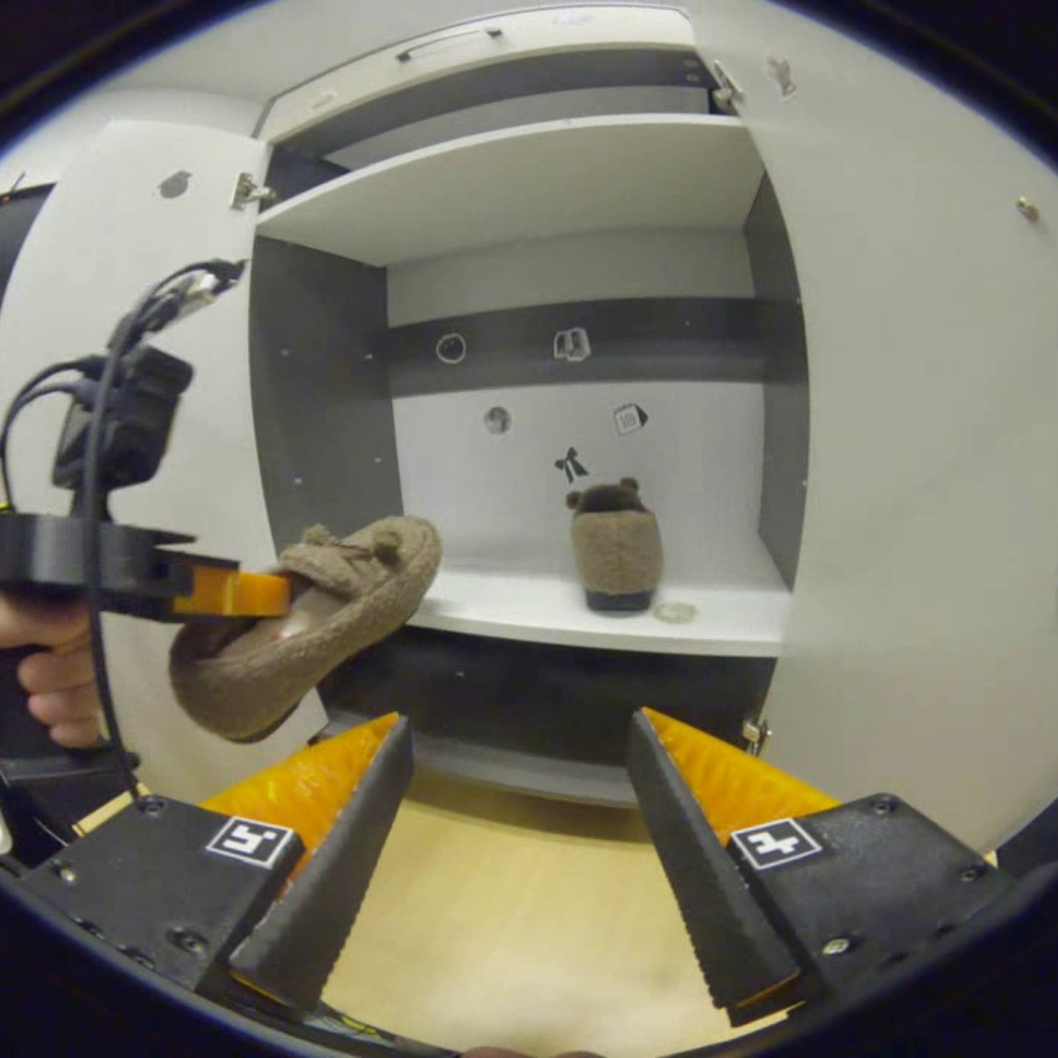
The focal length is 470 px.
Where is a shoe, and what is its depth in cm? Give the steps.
Pixel: (614, 526)
Endpoints: (574, 553), (660, 539)
Size in the image = √((660 − 574)² + (553 − 539)²) = 87 px
True size ≈ 6.8 cm
Distance = focal length × true size ÷ size in the image = 470 × 6.8 ÷ 87 = 36.7 cm
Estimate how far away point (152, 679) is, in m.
0.300
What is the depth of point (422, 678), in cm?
56.3
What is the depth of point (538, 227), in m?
0.458
